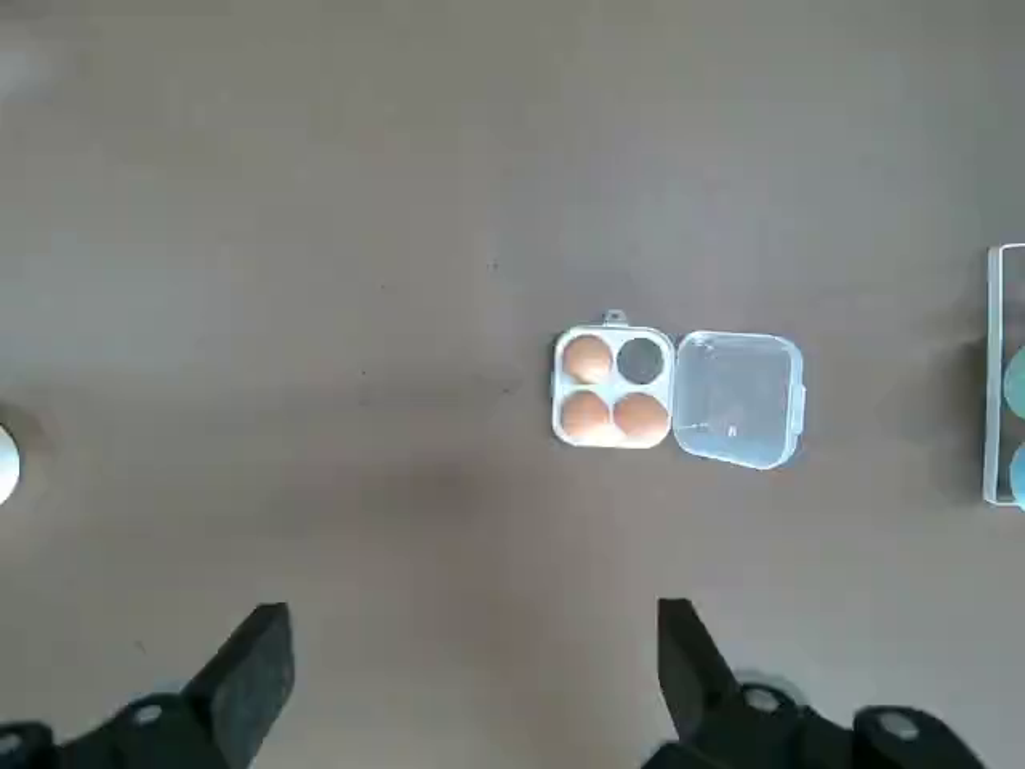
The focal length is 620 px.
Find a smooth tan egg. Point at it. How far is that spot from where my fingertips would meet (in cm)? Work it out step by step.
Where the fingertips would meet: at (480, 604), depth ≈ 15.6 cm
Smooth tan egg: at (585, 420), depth ≈ 52.5 cm
Ahead = object depth - fingertip depth = 52.5 - 15.6 = 36.9 cm
Right of the fingertips ≈ 6.8 cm
Down from the fingertips ≈ -2.6 cm
Straight-line distance = √(ahead² + right² + down²) = √(36.9² + 6.8² + (-2.6)²) = 37.6 cm
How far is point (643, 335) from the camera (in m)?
0.532
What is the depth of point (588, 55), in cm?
53.2
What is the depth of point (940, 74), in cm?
51.9
